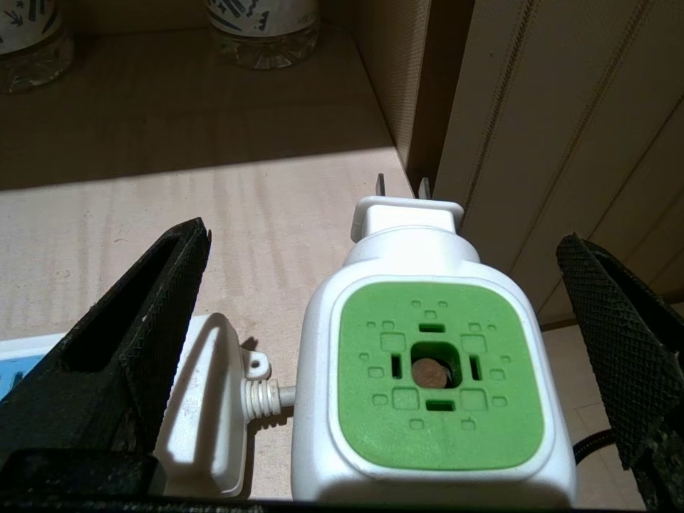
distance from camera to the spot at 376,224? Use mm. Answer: The depth is 117 mm.
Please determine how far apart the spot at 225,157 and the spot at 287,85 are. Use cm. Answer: Just about 7.4 cm.
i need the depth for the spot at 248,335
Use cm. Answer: It's about 18.4 cm away.
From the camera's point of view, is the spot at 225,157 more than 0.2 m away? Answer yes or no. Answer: yes
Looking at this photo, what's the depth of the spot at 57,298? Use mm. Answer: The depth is 194 mm.
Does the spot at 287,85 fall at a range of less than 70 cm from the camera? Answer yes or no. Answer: yes
